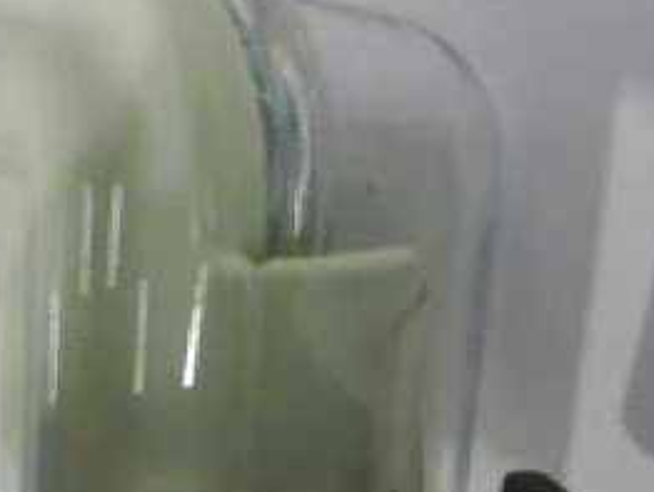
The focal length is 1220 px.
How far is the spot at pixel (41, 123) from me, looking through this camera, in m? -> About 0.118 meters.
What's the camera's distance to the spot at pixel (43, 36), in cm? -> About 12.1 centimeters.
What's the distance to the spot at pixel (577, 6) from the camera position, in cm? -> About 15.1 centimeters.
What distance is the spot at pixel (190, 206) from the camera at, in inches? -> About 4.3 inches.
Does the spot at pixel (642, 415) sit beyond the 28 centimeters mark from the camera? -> Nope.
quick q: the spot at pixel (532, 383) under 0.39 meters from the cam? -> Yep.
